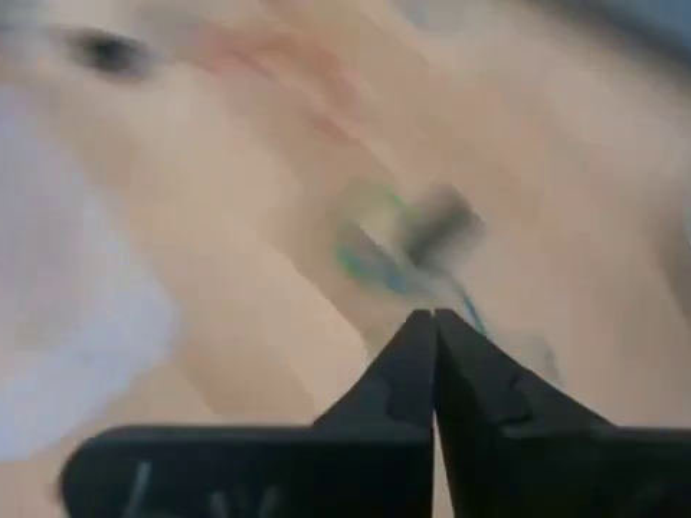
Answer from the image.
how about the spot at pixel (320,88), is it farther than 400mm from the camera No
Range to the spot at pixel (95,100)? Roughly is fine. Approximately 369mm
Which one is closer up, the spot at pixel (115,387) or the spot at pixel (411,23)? The spot at pixel (115,387)
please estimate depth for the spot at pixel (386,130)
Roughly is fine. Approximately 319mm
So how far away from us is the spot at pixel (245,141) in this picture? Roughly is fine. Approximately 333mm
